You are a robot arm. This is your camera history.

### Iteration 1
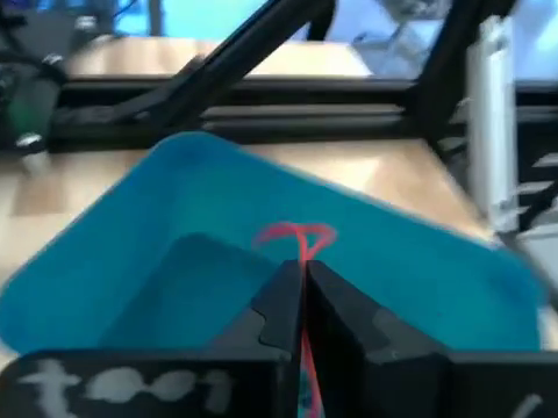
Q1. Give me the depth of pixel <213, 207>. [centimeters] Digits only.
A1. 21.6


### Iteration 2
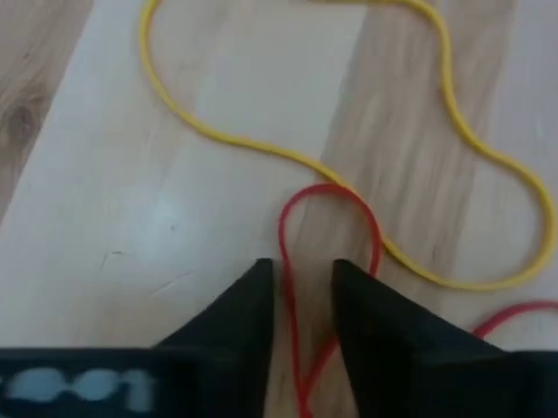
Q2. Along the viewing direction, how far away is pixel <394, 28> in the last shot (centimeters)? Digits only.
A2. 9.9


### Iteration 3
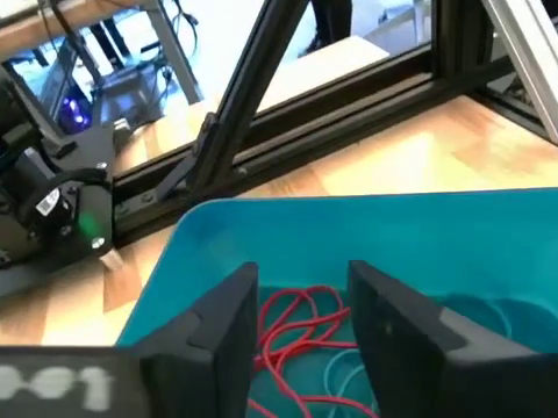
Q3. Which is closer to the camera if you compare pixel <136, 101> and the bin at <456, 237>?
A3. bin at <456, 237>

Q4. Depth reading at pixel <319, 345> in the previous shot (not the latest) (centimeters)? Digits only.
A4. 9.3

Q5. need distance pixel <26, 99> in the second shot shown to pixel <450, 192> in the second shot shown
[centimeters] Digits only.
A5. 11.6

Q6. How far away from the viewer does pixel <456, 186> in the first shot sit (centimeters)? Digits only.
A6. 30.5

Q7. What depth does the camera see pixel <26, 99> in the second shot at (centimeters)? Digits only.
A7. 10.2

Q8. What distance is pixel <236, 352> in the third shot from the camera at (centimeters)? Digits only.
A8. 7.0

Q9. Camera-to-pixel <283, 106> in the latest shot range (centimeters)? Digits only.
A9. 33.9

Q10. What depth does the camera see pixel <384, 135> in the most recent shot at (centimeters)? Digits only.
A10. 30.1

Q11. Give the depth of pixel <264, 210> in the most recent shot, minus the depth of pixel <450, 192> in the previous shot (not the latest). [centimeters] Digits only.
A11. 8.9

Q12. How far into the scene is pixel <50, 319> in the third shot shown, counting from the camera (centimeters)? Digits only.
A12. 25.7

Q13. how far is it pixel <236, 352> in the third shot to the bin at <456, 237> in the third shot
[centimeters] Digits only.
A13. 13.0

